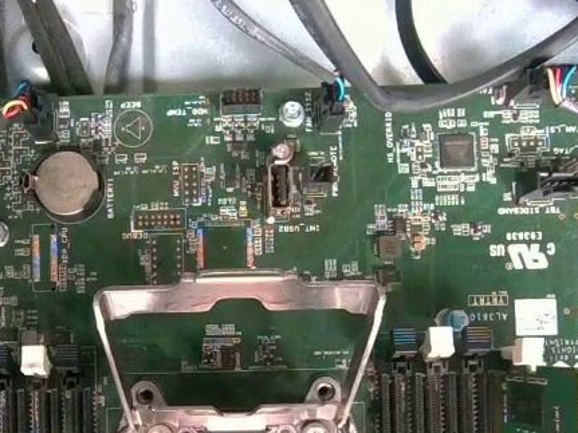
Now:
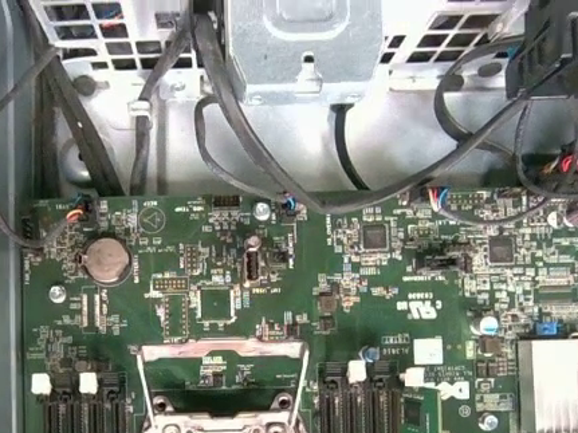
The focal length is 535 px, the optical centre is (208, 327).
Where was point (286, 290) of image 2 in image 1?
[327, 228]
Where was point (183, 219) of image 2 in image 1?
[178, 126]
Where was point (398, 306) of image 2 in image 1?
[492, 251]
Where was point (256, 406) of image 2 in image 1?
[285, 397]
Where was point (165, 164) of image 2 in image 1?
[154, 56]
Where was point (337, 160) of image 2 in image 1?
[400, 47]
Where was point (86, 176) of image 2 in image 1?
[43, 74]
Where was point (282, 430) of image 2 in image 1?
[324, 432]
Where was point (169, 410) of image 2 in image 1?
[157, 402]
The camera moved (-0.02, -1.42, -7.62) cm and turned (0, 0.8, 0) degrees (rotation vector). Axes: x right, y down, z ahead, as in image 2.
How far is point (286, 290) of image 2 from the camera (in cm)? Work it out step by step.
Match in image 1: (327, 228)
Lens distortion: small
Corrected for the turn = (327, 228) rotated by (0, -0.8, 0) degrees = (319, 228)
Shift in y = 228 − 290 = -62 px
Pixels from centre = 228 − 327 = -99 px
Depth = (focal length × move down − pixels from centre × move ahead) ÷ shift = (535 × (-1.42) − (-99) × (-7.62)) ÷ (-62) = (-759.7 − 754.38) ÷ (-62) = -1514.08 ÷ (-62) = 24.4 cm
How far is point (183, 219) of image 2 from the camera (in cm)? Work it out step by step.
Match in image 1: (178, 126)
Lens distortion: small
Corrected for the turn = (178, 126) rotated by (0, -0.8, 0) degrees = (171, 126)
Shift in y = 126 − 219 = -93 px
Pixels from centre = 126 − 327 = -201 px
Depth = (focal length × move down − pixels from centre × move ahead) ÷ shift = (535 × (-1.42) − (-201) × (-7.62)) ÷ (-93) = (-759.7 − 1531.62) ÷ (-93) = -2291.32 ÷ (-93) = 24.6 cm
